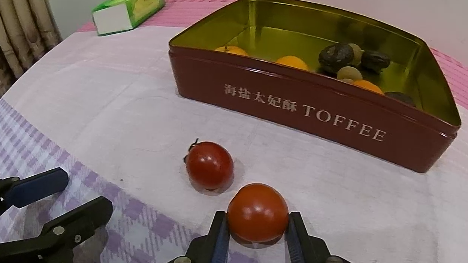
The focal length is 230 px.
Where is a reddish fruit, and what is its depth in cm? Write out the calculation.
Position in the image: (257, 212)
Edges: (227, 212), (288, 212)
Apparent size = 288 - 227 = 61 px
True size ~ 3.0 cm
Depth = focal length * true size / apparent size = 230 * 3.0 / 61 = 11.3 cm
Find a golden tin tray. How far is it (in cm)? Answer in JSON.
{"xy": [272, 28], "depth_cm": 27.9}
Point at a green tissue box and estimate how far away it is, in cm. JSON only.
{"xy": [128, 9], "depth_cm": 28.6}
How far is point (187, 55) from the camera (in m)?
0.15
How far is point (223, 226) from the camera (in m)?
0.11
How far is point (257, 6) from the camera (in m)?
0.26
